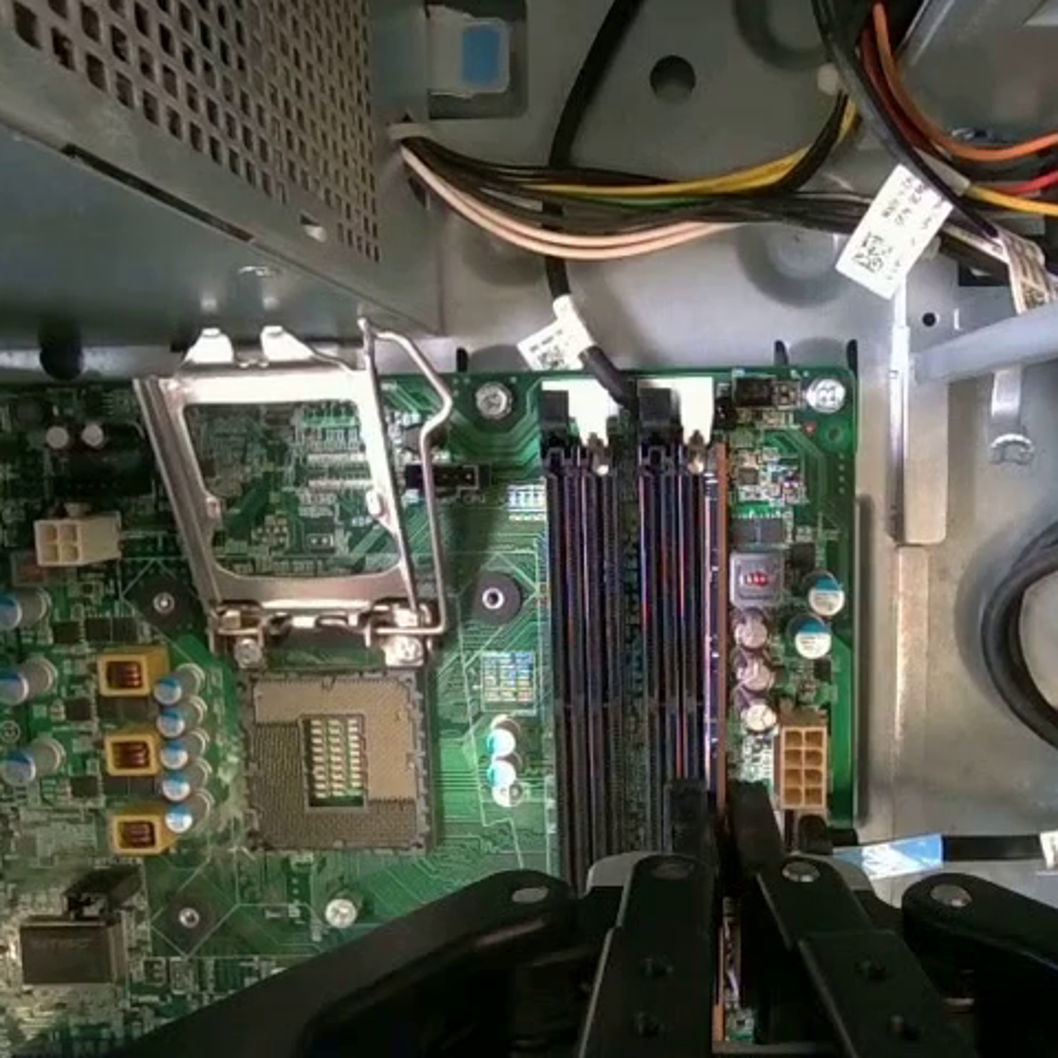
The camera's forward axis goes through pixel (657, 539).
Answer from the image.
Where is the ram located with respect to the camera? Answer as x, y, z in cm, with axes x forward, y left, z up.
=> (18.6, -1.2, -2.6)
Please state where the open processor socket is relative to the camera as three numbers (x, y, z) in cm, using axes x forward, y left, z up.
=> (19.9, 7.3, -5.1)
